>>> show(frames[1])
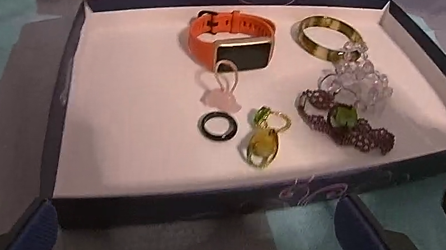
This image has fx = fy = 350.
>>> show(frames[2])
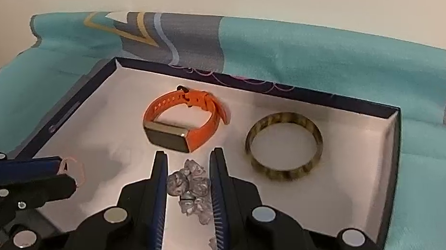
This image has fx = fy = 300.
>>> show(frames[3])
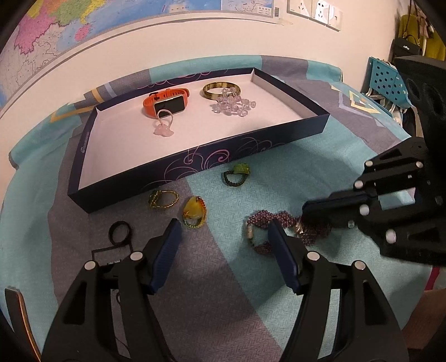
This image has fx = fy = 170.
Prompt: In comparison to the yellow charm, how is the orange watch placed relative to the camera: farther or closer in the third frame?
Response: farther

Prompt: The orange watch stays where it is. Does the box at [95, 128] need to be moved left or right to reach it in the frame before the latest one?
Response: right

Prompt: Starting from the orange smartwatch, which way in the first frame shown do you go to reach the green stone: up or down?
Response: down

